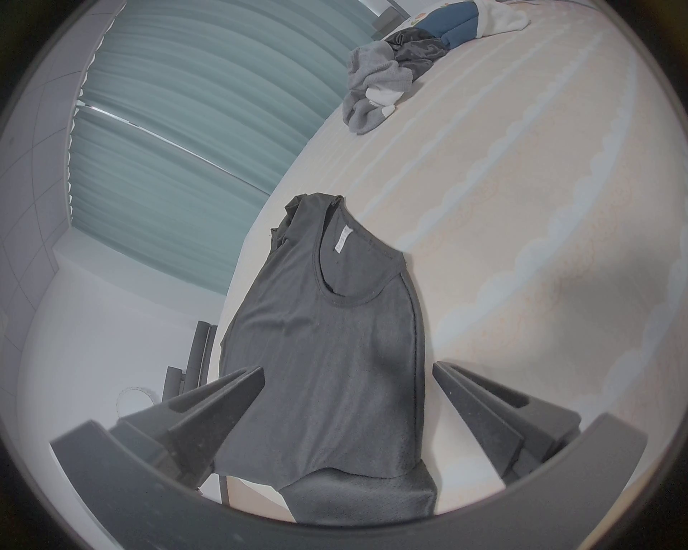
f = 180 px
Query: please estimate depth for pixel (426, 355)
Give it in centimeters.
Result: 10.2 centimeters
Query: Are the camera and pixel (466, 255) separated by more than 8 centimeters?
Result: Yes
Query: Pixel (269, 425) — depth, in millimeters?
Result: 177 millimeters
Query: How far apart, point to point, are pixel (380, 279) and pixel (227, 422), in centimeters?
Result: 13.5 centimeters
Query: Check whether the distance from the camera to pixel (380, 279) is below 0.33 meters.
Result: Yes
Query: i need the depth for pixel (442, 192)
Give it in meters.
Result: 0.137 meters
